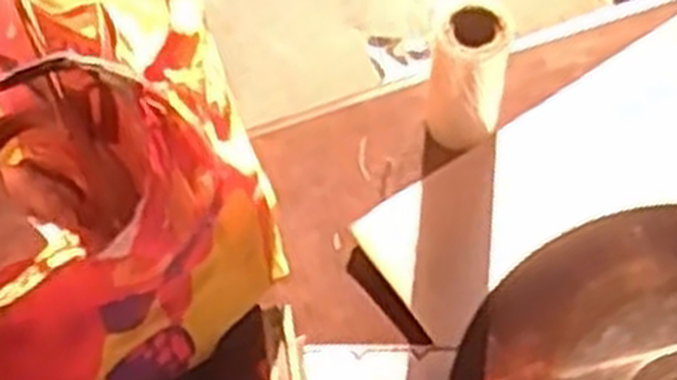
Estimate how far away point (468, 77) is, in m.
0.705
